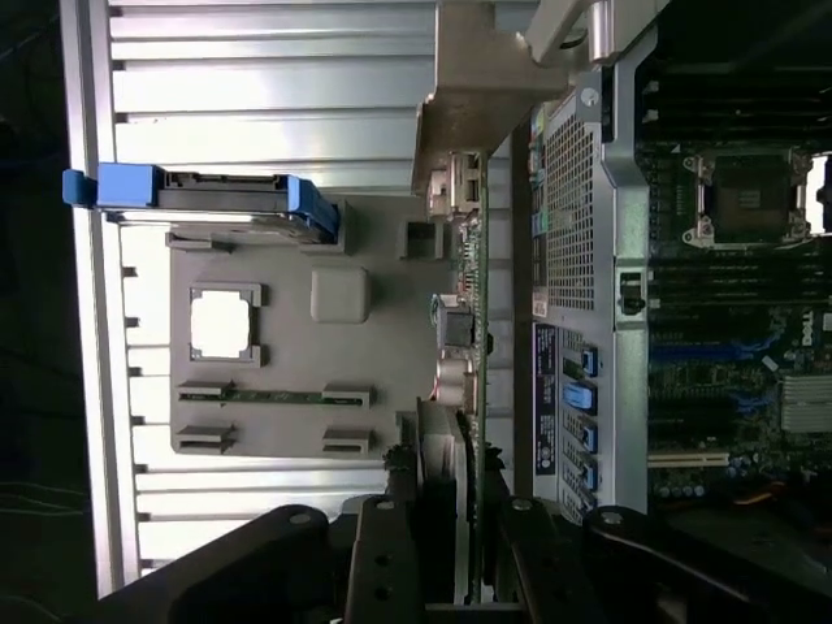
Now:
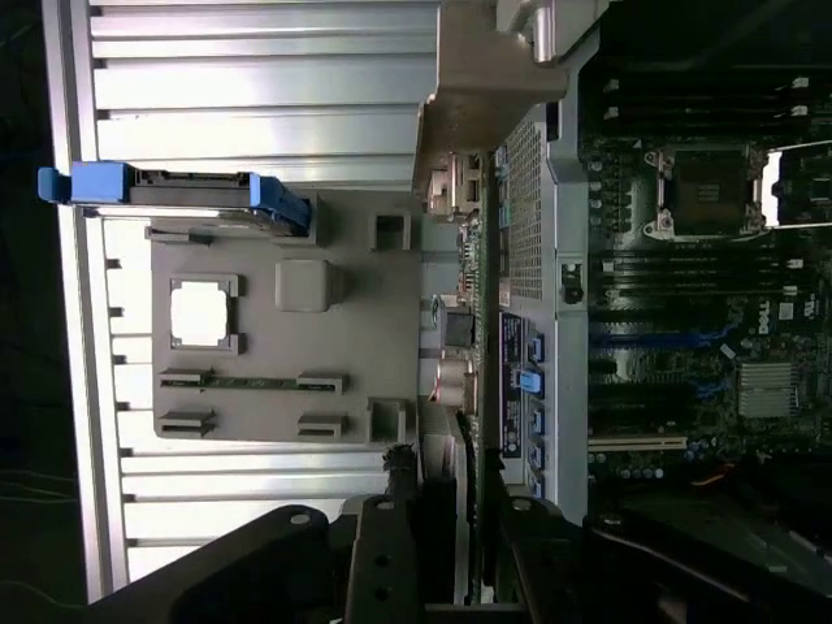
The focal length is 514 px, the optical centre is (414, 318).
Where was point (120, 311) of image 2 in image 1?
[136, 321]
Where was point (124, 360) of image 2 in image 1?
[139, 372]
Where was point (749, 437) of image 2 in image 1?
[793, 453]
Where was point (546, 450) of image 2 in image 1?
[599, 470]
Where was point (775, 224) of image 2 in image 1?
[820, 231]
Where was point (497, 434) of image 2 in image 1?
[529, 450]
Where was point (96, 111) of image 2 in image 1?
[115, 114]
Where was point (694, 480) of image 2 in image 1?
[738, 499]
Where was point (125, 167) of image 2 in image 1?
[154, 168]
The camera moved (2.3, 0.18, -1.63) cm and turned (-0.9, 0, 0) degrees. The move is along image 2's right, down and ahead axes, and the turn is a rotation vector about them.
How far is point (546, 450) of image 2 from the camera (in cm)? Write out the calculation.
Same point in image 1: (599, 470)
Lens distortion: small
Without the rotation = (599, 470) rotated by (0.9, 0, 0) degrees = (598, 461)
Parallax in x = 598 - 546 = 52 px
Pixels from centre = 598 - 414 = 184 px
Depth = (focal length * move right - pixels from centre * move ahead) / parallax = (514 * 2.3 - 184 * (-1.63)) / 52 = (1182.2 - (-299.92)) / 52 = 1482.12 / 52 = 28.5 cm
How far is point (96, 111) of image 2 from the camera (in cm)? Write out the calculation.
Same point in image 1: (115, 114)
Lens distortion: small
Without the rotation = (115, 114) rotated by (0.9, 0, 0) degrees = (113, 105)
Parallax in x = 113 - 96 = 17 px
Pixels from centre = 113 - 414 = -301 px
Depth = (focal length * move right - pixels from centre * move ahead) / parallax = (514 * 2.3 - (-301) * (-1.63)) / 17 = (1182.2 - 490.63) / 17 = 691.57 / 17 = 40.7 cm
